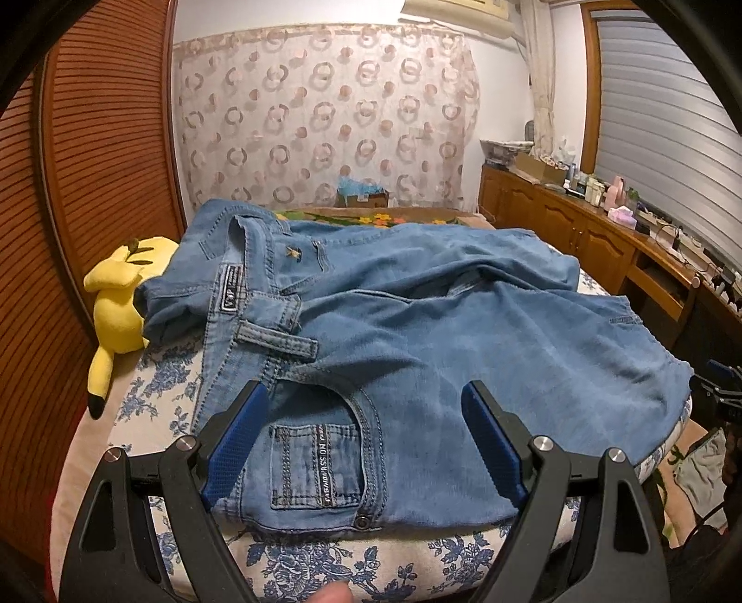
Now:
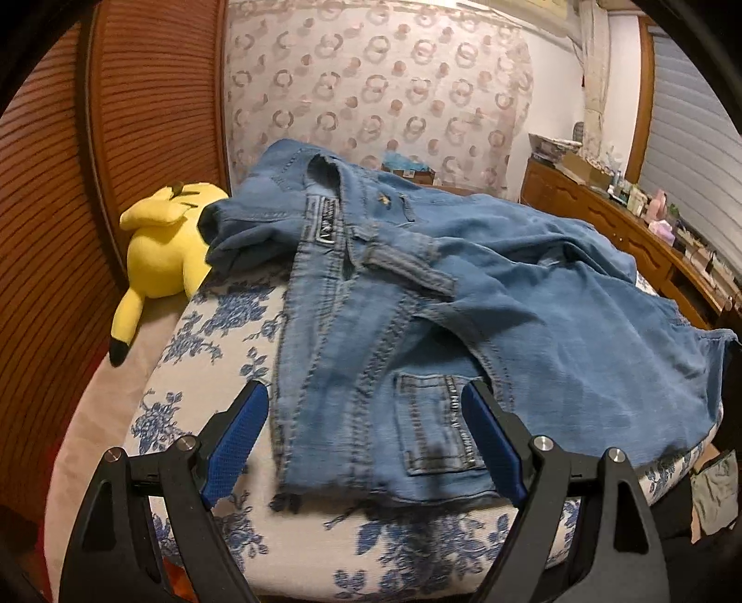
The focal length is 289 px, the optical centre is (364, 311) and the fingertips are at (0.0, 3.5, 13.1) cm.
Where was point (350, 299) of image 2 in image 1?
[224, 370]
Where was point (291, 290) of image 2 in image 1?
[204, 356]
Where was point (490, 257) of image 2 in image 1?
[379, 302]
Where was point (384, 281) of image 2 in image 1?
[251, 352]
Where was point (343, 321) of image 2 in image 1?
[218, 389]
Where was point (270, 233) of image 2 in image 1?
[184, 308]
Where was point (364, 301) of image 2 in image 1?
[235, 371]
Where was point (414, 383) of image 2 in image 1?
[288, 433]
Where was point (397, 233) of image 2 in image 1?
[264, 306]
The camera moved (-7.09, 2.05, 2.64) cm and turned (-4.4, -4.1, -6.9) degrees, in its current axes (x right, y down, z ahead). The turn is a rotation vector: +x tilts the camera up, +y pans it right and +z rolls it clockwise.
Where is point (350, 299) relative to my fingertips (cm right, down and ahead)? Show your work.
Match in image 1: (224, 370)
Lens distortion: too large to triangulate
Depth by eye ≈ 14.3 cm
Right of the camera = (x - centre x) · depth / focal length = (350 - 364) · 14.3 / 289 = -0.7 cm
Down from the camera = (y - centre y) · depth / focal length = (299 - 311) · 14.3 / 289 = -0.6 cm
Offset = (right, down, depth) - fingertips = (-0.7, -0.6, 14.3) - (0.0, 3.5, 13.1) = (-0.7, -4.1, 1.2) cm
Between the fingers? no
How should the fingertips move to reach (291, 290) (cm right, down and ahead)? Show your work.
Match in image 1: (204, 356)
Lens distortion: too large to triangulate
Depth by eye ≈ 20.5 cm
Right of the camera = (x - centre x) · depth / focal length = (291 - 364) · 20.5 / 289 = -5.2 cm
Down from the camera = (y - centre y) · depth / focal length = (290 - 311) · 20.5 / 289 = -1.5 cm
Offset = (right, down, depth) - fingertips = (-5.2, -1.5, 20.5) - (0.0, 3.5, 13.1) = (-5.2, -5.0, 7.4) cm
Between the fingers? no
